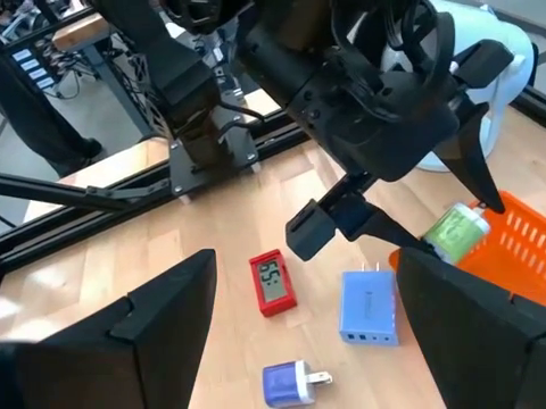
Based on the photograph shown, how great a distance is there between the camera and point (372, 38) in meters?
0.346

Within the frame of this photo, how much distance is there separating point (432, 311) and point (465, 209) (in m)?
0.190

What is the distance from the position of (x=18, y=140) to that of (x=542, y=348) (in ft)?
11.899

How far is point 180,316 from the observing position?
0.077 m

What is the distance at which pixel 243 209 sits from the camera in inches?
18.24

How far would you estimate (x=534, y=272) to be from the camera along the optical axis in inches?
11.66

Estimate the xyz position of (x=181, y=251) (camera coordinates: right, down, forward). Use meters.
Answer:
(-0.111, 0.057, 0.450)

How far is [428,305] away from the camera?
88 mm

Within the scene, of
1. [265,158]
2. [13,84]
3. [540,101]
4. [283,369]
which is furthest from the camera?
[13,84]

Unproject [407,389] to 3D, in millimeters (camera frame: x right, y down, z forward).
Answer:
(102, 140, 277)

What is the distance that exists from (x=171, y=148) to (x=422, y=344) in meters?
0.518

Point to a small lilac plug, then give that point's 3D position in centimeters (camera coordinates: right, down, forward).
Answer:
[295, 384], at (1.7, 13.6, 27.8)

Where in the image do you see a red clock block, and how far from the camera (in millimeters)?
(269, 282), 365 millimeters

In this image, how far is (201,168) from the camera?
50.4 cm

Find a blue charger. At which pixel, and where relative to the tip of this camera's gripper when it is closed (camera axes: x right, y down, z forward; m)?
(370, 307), offset (0.068, 0.066, 0.190)

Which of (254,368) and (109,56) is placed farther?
(109,56)

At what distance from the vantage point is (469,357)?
73 mm

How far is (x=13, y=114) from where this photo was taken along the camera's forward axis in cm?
187.7

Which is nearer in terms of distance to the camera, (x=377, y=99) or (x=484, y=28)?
(x=377, y=99)

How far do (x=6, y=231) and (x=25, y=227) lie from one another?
3.6 centimetres
